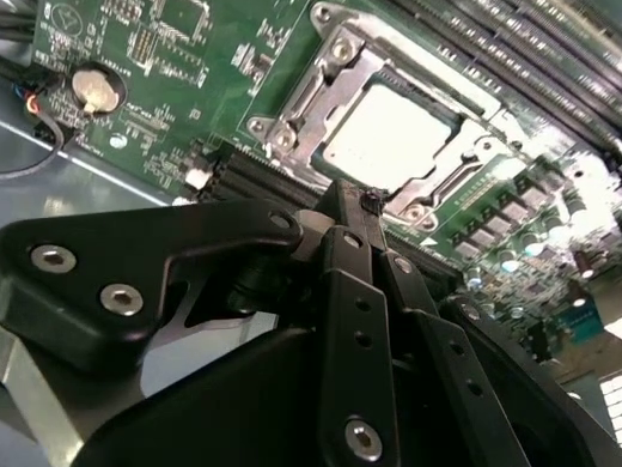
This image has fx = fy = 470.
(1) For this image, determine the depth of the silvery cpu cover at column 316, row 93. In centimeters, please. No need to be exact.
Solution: Roughly 19 cm
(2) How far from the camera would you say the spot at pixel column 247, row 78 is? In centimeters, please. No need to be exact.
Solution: Roughly 19 cm
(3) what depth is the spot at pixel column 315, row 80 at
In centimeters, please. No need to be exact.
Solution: Roughly 18 cm
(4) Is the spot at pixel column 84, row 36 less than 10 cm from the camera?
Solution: Nope
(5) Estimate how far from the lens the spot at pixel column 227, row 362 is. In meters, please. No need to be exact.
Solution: Roughly 0.08 m
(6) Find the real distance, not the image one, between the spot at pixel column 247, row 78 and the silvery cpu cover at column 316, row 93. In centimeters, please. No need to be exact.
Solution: Roughly 3 cm
